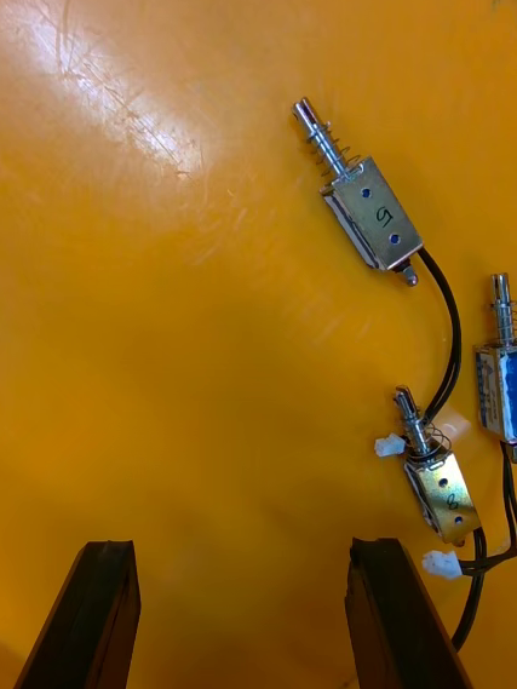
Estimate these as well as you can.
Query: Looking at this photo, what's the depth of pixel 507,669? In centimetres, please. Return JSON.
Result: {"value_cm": 15.2}
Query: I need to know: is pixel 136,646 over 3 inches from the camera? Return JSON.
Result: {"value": true}
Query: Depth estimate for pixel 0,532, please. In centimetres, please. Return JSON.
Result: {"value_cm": 15.4}
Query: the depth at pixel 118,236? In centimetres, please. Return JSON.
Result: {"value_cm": 13.8}
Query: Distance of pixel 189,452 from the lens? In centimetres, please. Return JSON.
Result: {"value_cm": 15.6}
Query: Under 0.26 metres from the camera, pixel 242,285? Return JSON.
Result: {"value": true}
